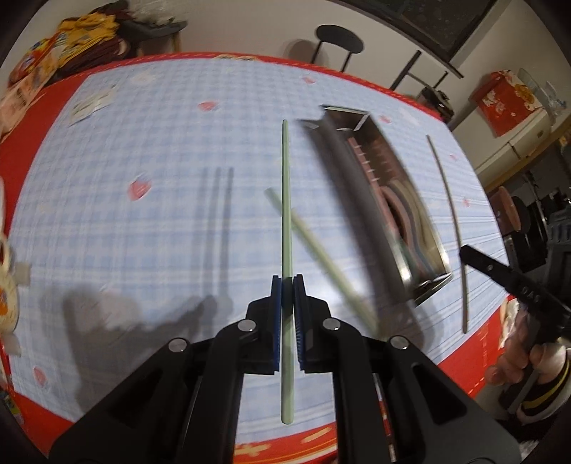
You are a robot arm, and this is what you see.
### What's the depth of the cream chopstick near (455,220) in this frame (inches)? Answer in a sentence.
Its depth is about 13.2 in.

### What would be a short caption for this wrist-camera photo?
Gripper holding a thin stick over a table

### Compute the norm of the vector from the point at (430,159) to the pale green chopstick near (285,199). Give it in inches. Tell me briefly.
Roughly 16.7 in in a straight line.

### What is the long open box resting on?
The long open box is on the table with the pale checked cloth.

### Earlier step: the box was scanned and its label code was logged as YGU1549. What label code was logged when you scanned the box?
YGU1549

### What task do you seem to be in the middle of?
Sorting thin sticks into a box

